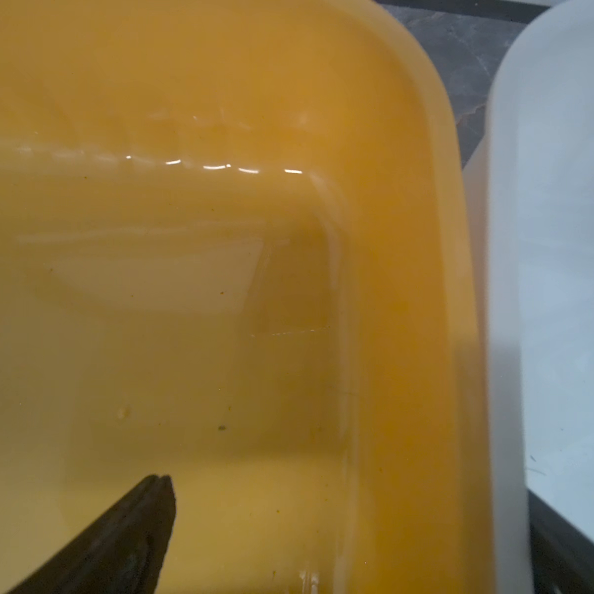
The yellow tub at (161,254) sits 0.111 m from the gripper's fingertips.
